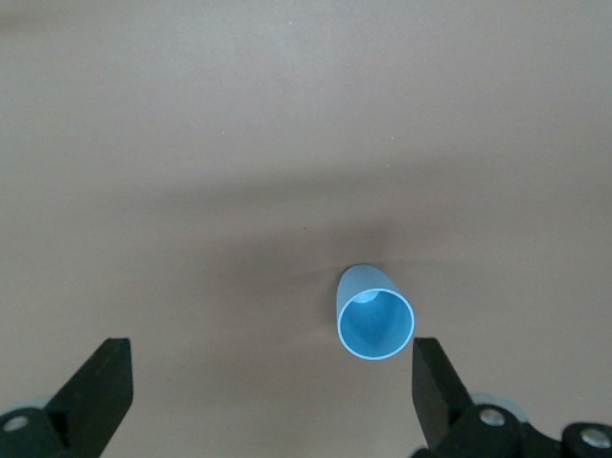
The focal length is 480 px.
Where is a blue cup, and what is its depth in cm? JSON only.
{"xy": [375, 316], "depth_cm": 55.6}
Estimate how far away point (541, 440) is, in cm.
10.3
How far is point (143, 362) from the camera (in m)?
0.594
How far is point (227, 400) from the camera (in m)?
0.609
